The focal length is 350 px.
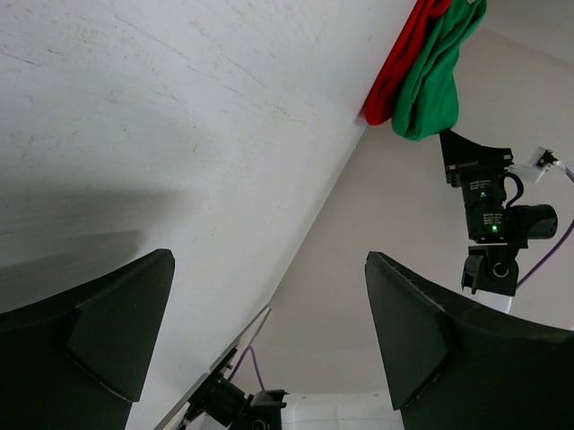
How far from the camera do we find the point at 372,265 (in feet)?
0.455

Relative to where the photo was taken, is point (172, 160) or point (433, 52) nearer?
point (172, 160)

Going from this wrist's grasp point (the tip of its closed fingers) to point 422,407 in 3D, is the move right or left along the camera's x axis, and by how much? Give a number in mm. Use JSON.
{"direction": "right", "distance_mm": 42}

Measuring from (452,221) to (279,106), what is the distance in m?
0.679

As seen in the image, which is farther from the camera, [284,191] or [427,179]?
[427,179]

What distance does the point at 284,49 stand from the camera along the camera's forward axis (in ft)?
0.582

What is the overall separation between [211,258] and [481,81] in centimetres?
71.6

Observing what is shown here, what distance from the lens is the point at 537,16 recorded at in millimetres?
614

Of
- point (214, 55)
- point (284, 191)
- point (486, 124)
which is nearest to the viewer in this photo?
point (214, 55)

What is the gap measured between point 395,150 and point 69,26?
0.774 m

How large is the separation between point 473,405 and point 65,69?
112 mm

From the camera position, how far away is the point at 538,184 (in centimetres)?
70.3

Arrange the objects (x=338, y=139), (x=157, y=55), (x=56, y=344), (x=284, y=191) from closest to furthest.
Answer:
(x=56, y=344) → (x=157, y=55) → (x=284, y=191) → (x=338, y=139)

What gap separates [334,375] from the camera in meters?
0.864

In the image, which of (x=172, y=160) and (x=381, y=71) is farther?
(x=381, y=71)

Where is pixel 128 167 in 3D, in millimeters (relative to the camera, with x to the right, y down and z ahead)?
(-51, -17, 117)

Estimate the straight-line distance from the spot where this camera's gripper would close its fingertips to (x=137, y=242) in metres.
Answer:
0.055

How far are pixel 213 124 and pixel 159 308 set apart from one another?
0.080 meters

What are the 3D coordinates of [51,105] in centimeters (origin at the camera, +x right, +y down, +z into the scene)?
(-5.3, -2.6, 8.1)

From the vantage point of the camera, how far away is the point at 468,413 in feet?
0.233

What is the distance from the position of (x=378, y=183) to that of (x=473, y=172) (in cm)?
22.8

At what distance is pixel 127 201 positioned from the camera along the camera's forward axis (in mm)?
126

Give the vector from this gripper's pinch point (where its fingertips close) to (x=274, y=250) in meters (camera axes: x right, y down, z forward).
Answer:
(-0.002, 0.029, 0.353)

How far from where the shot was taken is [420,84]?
0.502 metres

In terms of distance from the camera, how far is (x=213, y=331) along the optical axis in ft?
1.318

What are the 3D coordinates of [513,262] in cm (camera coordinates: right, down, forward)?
(36.6, 7.0, 54.6)

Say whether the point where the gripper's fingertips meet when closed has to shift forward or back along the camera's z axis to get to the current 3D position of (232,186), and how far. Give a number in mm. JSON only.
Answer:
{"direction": "forward", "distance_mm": 65}
